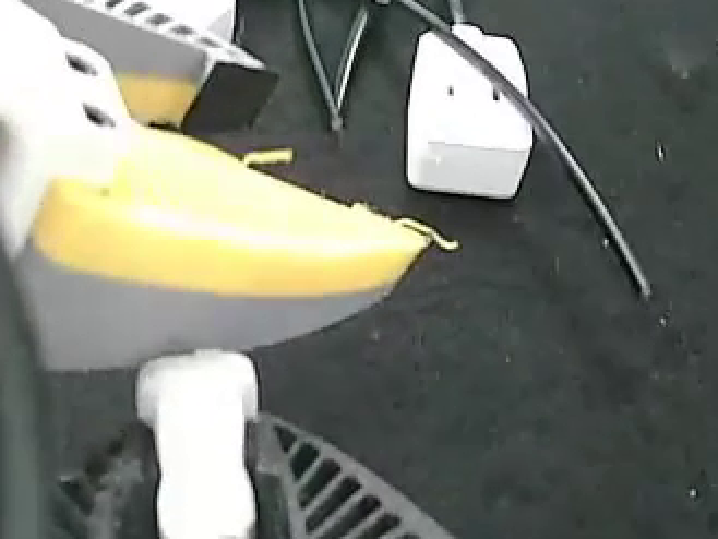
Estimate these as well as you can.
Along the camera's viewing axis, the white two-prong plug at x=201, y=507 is 11.3 cm out.
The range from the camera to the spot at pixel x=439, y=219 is 26.1 cm.
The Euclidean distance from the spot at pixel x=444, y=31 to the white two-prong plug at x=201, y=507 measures 19.2 cm.
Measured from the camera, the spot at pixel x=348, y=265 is 13.0 cm away.
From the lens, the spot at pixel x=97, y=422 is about 21.0 cm away.
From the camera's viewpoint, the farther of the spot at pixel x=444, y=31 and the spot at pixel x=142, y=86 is the spot at pixel x=444, y=31.
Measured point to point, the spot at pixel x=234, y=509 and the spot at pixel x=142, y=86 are 7.0 cm apart.
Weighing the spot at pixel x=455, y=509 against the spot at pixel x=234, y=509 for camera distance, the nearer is the spot at pixel x=234, y=509.
